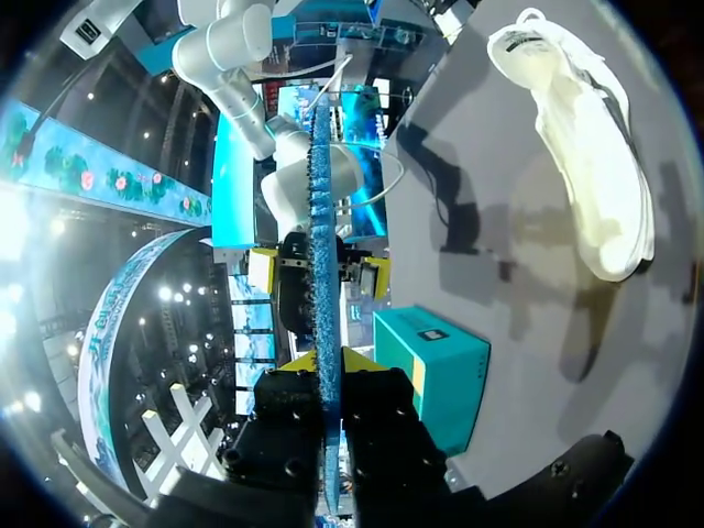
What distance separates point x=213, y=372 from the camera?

About 5.40 metres

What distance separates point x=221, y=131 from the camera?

About 2.08 metres

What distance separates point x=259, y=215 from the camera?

About 2.29 metres

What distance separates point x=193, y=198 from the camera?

About 4.58 metres

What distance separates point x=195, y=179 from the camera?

About 4.76 metres

